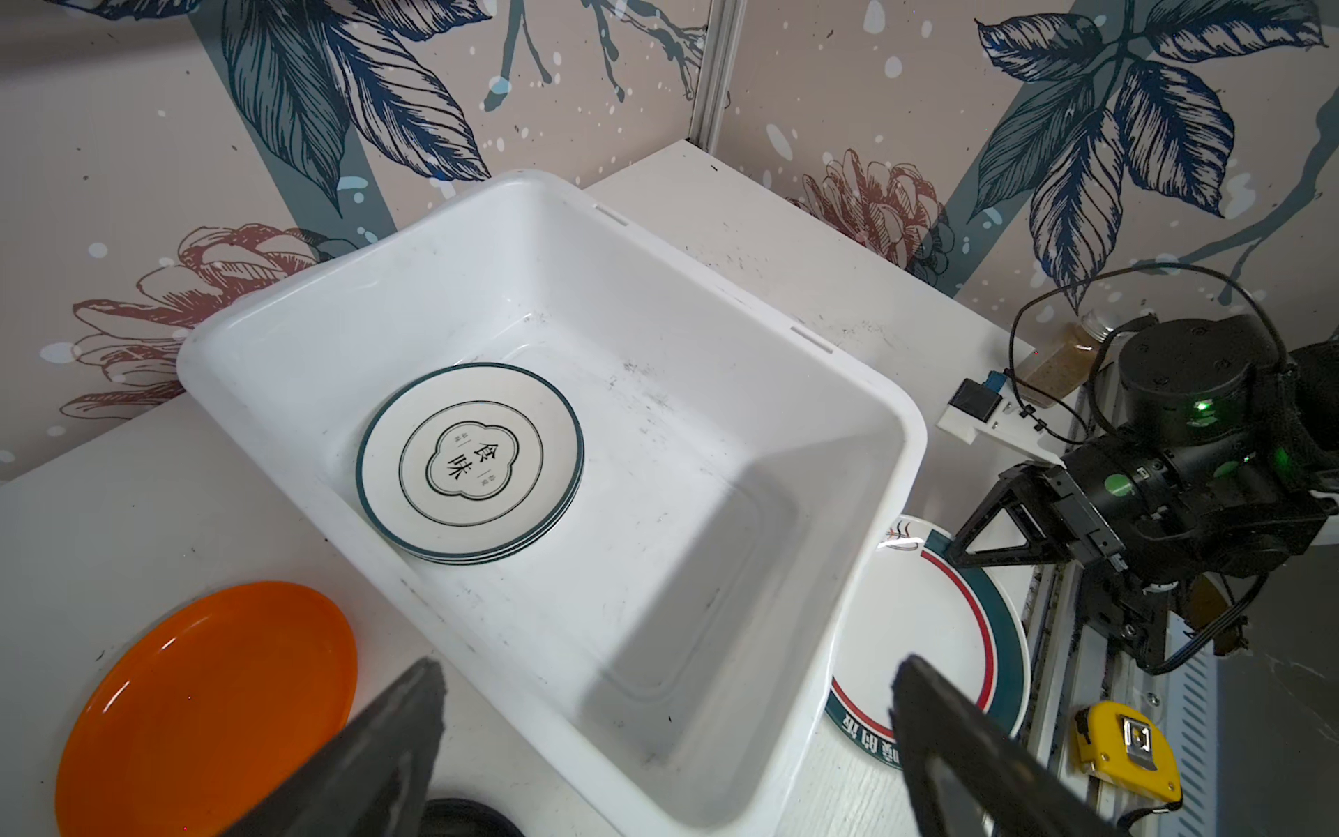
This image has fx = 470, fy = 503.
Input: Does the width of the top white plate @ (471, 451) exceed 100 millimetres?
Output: Yes
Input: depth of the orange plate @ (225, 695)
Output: 309 millimetres
